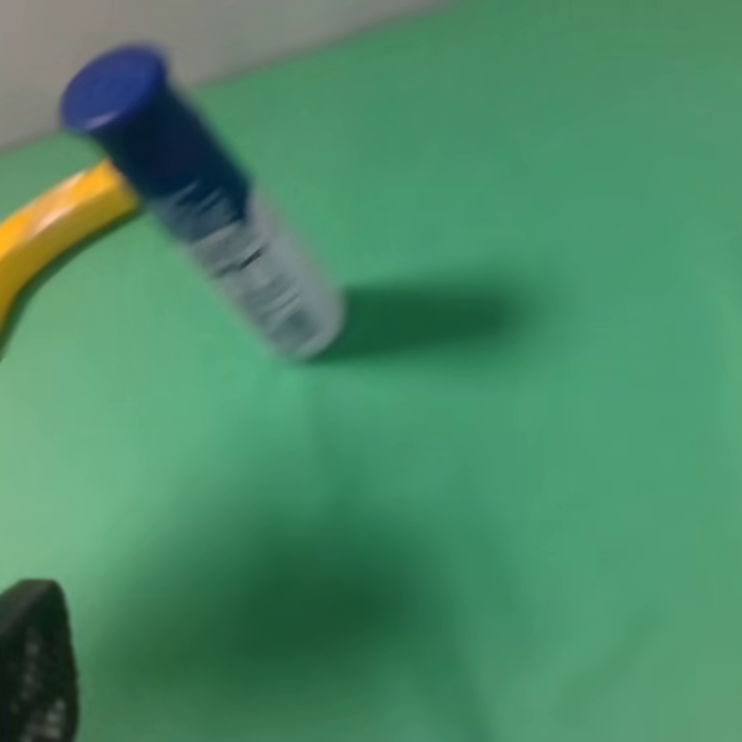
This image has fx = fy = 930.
Input: Based on the hand-eye camera, up or down to aim at the bottle located at (122, 101)?
Output: Up
Input: If the hand keeps moving straight where it points, how far until the fingertips are level with the bottle located at (122, 101)? [millimetres] No need to be exact. Say it as you would aloud.
Output: Two hundred fifty-five millimetres
Input: What's the sideways correction so the jaws line up with the bottle located at (122, 101)? [millimetres] No need to be exact. Say it as you would aloud.
Output: Left: one hundred three millimetres
